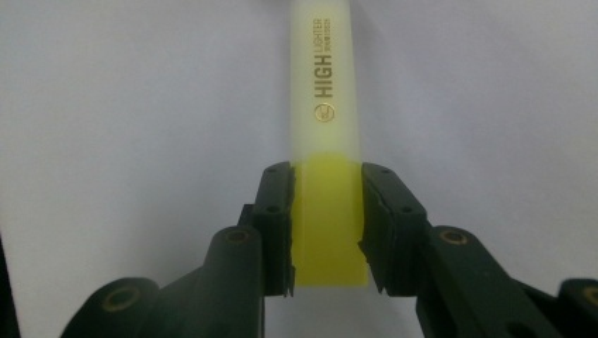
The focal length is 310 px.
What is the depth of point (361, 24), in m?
0.153
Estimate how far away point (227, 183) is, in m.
0.142
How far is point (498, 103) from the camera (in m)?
0.136
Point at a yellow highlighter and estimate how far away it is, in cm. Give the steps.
Location: (326, 214)
Opposite edges: (292, 143), (359, 142)
Size in the image = √((359 - 292)² + (143 - 142)²) = 67 px
Real size ≈ 1.9 cm
Distance = focal length × real size / size in the image = 310 × 1.9 / 67 = 8.8 cm
